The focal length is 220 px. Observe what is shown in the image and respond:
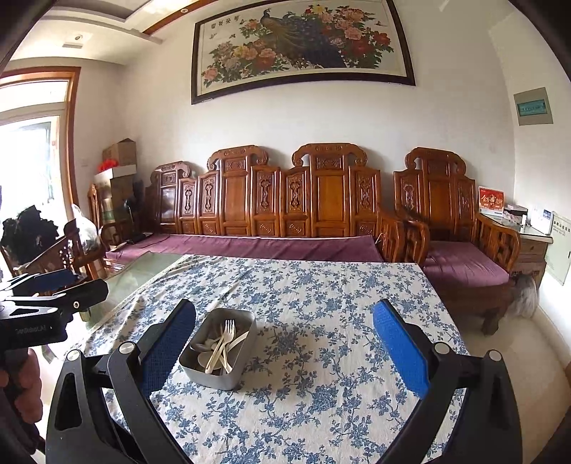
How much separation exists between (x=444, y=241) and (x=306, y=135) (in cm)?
124.6

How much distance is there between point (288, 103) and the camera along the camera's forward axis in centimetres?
141.3

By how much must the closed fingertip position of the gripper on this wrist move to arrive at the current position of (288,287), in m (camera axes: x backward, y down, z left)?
(-0.597, 0.119, -0.012)

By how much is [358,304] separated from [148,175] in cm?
224.4

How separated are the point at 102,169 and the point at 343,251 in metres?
2.36

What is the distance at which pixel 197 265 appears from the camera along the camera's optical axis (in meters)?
0.91

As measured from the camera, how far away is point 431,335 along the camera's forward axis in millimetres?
432

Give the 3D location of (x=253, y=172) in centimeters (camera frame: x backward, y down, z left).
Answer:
(-158.7, -51.6, 23.3)

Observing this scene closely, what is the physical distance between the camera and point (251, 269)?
86.7 cm

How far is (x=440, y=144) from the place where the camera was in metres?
1.21

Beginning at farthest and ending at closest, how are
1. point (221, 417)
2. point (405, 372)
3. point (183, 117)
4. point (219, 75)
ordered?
point (183, 117), point (219, 75), point (221, 417), point (405, 372)

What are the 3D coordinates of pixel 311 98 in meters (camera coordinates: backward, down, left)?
(-1.362, -1.047, -0.202)

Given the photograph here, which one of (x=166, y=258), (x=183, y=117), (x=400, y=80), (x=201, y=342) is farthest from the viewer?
(x=183, y=117)

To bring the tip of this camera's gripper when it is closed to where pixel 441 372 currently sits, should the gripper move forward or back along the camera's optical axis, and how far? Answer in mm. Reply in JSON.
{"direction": "back", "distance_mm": 78}

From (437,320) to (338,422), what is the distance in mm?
400

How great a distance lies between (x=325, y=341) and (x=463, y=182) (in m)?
1.56

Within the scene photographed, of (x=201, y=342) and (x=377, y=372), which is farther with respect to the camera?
(x=201, y=342)

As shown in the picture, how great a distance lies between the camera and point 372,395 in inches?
12.58

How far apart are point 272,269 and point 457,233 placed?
1371 mm

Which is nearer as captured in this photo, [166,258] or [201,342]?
[201,342]

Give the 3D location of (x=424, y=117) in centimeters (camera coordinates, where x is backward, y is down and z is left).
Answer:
(-118.3, -90.8, -103.5)

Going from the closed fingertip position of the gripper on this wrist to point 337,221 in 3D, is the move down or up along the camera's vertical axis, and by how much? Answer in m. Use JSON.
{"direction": "up", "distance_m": 0.173}

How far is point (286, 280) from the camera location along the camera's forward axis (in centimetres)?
77.2

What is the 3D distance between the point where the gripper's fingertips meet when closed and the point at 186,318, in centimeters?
5.9

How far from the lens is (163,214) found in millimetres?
1863

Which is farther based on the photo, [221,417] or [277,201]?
[277,201]

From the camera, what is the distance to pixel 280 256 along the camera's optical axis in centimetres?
123.0
